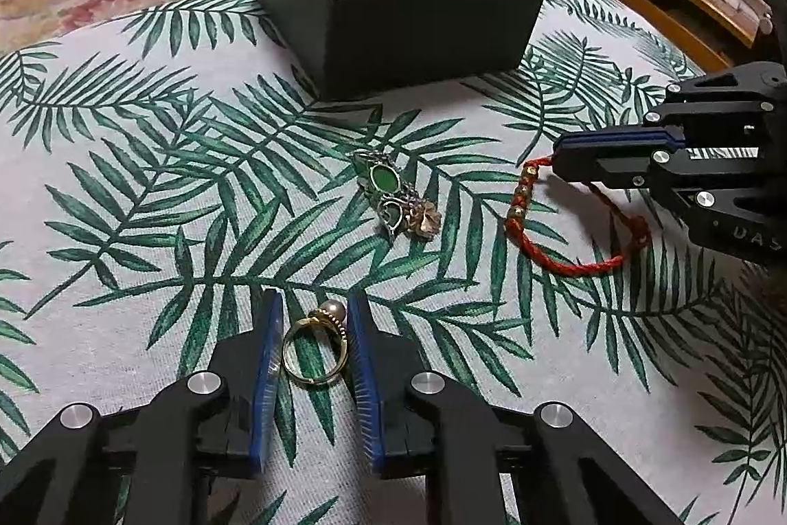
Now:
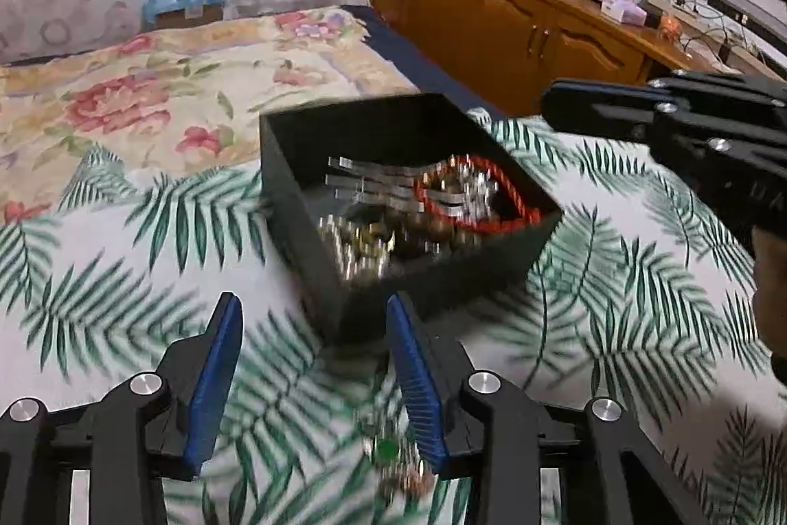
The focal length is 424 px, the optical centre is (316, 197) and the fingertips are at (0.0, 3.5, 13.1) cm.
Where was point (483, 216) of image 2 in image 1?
out of view
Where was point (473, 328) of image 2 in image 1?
[468, 96]
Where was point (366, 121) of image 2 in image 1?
out of view
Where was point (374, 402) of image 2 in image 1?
[370, 144]
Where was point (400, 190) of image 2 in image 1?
out of view
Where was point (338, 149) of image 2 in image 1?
out of view
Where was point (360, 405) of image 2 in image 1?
[356, 145]
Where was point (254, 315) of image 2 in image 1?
[244, 78]
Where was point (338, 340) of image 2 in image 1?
[326, 91]
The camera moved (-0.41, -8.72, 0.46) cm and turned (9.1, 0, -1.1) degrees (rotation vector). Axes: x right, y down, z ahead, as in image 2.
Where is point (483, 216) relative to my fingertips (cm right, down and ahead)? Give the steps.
Same point in image 1: out of view, so can't triangulate
Depth by eye ≈ 21.9 cm
Right of the camera ≈ 9.1 cm
Down from the camera ≈ 1.0 cm
From the fingertips = (right, down, depth) − fingertips = (9.1, 1.0, 21.9) − (0.0, 3.5, 13.1) = (9.1, -2.5, 8.8) cm
Between the fingers? no
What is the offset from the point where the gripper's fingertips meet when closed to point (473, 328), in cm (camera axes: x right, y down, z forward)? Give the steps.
Same point in image 1: (468, 96)
Lens distortion: too large to triangulate
Depth by eye ≈ 20.7 cm
Right of the camera ≈ 8.3 cm
Down from the camera ≈ 6.9 cm
From the fingertips = (right, down, depth) − fingertips = (8.3, 6.9, 20.7) − (0.0, 3.5, 13.1) = (8.3, 3.4, 7.6) cm
Between the fingers? no
